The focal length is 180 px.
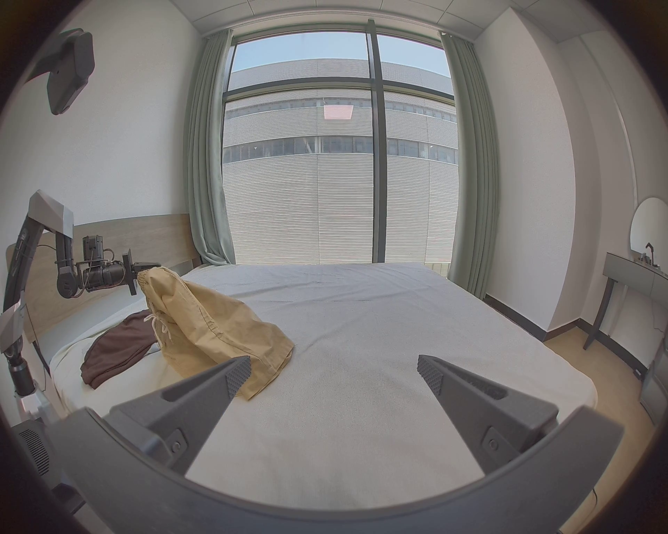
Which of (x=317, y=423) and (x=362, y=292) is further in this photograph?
(x=362, y=292)

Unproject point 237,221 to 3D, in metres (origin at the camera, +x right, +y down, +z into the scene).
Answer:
(-0.887, -0.415, 1.497)

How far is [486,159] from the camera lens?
1.173 metres

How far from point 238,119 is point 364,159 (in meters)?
1.249

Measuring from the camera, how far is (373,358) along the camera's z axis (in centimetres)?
46.7

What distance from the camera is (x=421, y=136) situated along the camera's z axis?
51.25 inches

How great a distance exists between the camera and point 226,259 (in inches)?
57.95

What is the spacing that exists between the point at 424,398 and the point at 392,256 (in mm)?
1336

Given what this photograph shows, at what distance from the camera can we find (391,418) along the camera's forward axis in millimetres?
288

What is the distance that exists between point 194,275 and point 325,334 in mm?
1171

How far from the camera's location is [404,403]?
31.9cm

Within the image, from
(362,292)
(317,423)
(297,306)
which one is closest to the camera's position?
(317,423)

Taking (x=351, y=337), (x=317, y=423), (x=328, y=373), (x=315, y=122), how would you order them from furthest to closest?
(x=315, y=122) → (x=351, y=337) → (x=328, y=373) → (x=317, y=423)

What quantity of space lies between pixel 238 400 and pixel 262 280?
33.09 inches

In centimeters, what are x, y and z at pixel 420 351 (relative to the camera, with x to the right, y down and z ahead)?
(25.5, 24.9, 47.4)

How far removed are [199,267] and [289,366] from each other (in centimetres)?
140.3

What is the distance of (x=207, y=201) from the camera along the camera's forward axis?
1.263 m

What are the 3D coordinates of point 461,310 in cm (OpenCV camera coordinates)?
(55.6, 19.1, 67.5)

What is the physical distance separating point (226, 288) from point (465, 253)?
6.115ft

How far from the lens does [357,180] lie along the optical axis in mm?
1480

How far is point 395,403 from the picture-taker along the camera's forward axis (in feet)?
1.055

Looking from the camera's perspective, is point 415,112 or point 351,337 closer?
point 351,337

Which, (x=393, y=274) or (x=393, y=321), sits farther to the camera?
(x=393, y=274)
